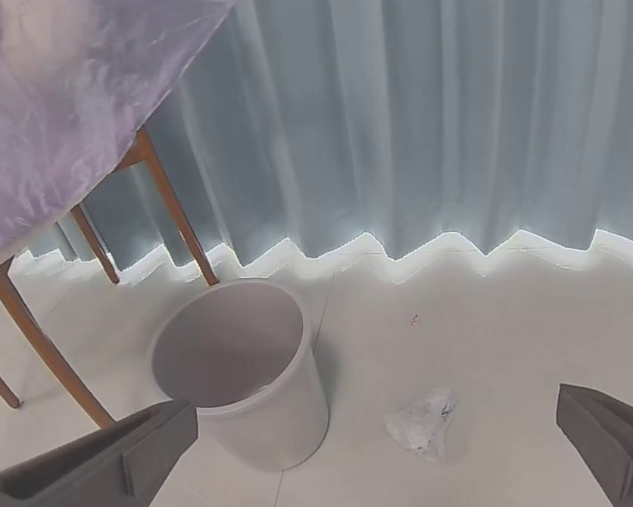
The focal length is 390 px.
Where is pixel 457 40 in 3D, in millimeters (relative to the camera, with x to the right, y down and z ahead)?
(233, -360, 576)

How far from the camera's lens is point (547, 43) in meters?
0.530

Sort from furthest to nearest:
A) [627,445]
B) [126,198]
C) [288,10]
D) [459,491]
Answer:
[126,198], [288,10], [459,491], [627,445]

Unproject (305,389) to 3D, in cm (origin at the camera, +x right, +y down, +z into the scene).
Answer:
(-1.7, 17.9, 51.2)

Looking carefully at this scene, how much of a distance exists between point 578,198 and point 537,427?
0.470 m

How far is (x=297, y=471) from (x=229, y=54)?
2.239ft

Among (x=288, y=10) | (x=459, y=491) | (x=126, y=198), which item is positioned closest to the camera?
(x=459, y=491)

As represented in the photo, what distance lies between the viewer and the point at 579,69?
53.5 centimetres

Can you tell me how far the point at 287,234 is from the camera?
930 mm

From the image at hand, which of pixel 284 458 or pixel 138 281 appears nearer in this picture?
pixel 284 458

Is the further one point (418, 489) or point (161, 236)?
point (161, 236)

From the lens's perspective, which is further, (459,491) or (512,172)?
(512,172)

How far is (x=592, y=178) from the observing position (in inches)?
25.72

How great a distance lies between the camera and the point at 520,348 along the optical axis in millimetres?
632

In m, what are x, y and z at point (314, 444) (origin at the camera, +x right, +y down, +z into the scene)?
(-0.009, 0.288, 0.571)

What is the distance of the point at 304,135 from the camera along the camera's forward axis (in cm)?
78.3

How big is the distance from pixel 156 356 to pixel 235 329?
5.22 inches

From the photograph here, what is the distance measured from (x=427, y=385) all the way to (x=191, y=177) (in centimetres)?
62.4

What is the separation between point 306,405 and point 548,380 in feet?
1.308

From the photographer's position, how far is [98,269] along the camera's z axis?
104.1cm

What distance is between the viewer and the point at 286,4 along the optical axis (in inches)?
24.38

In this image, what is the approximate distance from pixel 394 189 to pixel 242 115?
33.6 centimetres

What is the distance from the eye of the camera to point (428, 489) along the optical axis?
1.645 ft
